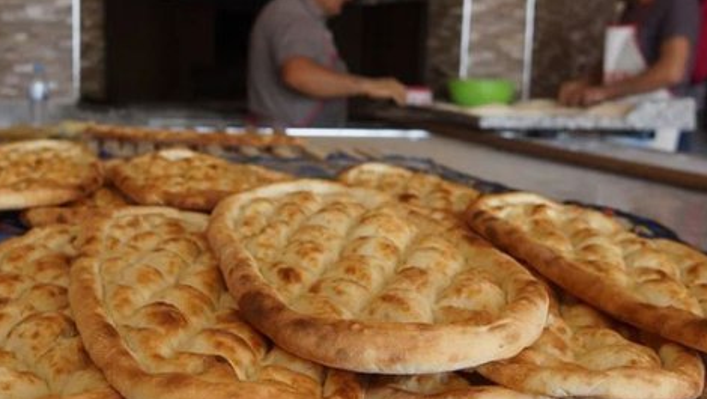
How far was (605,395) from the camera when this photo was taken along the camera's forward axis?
3.64ft

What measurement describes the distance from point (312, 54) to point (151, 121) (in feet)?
7.41

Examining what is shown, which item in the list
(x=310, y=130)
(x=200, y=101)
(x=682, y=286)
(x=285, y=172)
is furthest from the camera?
(x=200, y=101)

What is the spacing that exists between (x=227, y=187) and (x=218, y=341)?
1098mm

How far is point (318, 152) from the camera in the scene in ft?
11.9

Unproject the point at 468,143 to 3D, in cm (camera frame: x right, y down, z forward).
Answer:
(59, -29, 466)

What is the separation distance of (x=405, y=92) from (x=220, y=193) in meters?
4.23

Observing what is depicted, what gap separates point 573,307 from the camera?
4.56 ft

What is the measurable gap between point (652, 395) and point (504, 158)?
289 cm

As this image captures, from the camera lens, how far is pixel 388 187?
234 centimetres

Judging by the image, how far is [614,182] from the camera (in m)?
3.24

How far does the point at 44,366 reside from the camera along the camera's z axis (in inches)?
43.2

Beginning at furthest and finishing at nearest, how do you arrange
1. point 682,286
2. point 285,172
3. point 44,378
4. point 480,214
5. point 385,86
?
point 385,86
point 285,172
point 480,214
point 682,286
point 44,378

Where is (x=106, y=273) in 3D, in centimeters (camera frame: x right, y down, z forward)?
(-36, 11, 130)

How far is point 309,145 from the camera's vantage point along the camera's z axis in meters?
4.05

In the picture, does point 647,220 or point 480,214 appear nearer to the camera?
point 480,214

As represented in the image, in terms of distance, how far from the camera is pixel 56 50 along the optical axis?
27.1 feet

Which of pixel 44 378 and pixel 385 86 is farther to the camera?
pixel 385 86

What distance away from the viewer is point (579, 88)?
6371 millimetres

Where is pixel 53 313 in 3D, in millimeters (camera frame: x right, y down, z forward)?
(-414, 158, 1214)

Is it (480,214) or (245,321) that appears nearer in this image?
(245,321)

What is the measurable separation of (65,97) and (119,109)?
623mm

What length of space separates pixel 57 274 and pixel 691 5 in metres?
5.41
